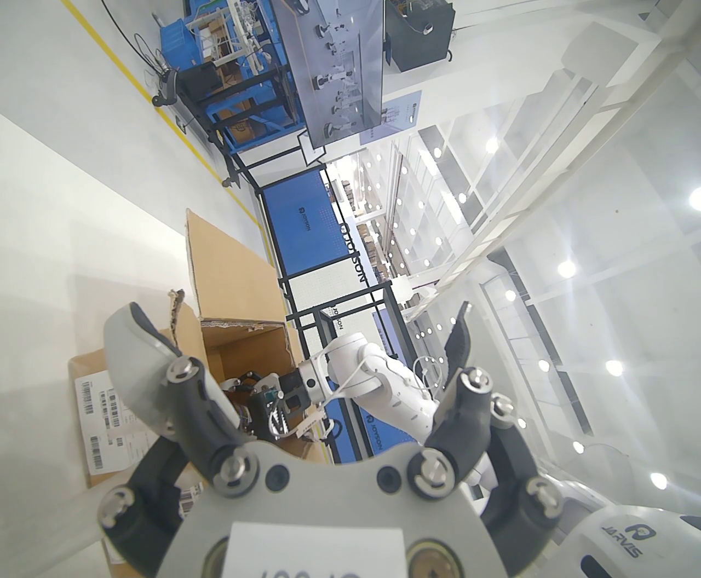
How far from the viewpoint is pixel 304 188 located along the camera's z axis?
12.674 ft

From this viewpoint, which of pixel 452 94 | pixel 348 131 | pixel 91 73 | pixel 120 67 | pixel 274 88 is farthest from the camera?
pixel 452 94

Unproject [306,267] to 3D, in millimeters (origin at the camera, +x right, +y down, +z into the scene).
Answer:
(-389, -357, 3575)

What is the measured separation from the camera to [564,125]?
389.4 cm

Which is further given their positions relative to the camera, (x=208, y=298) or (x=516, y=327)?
(x=516, y=327)

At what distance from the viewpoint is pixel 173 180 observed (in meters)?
1.824

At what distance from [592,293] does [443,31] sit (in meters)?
4.475

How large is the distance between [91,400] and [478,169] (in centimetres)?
551.3

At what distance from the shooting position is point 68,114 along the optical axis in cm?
107.4

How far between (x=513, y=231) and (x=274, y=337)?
18.110 feet

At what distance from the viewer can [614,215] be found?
3990 mm

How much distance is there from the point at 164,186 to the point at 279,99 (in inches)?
56.62

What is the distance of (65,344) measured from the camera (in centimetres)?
25.8

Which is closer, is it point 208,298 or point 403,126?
point 208,298

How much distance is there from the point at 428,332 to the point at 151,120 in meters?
5.594

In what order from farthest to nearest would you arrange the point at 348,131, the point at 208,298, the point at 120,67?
the point at 348,131, the point at 120,67, the point at 208,298

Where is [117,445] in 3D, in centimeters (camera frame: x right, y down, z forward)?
(-20.6, 14.4, 23.4)

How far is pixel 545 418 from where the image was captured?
15.623 ft

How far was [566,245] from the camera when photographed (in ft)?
13.790

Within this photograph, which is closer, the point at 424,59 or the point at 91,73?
the point at 91,73

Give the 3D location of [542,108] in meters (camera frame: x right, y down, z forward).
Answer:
(3.302, -2.955, 3.891)

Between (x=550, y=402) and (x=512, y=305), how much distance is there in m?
1.940

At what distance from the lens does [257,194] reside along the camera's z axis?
12.752 feet
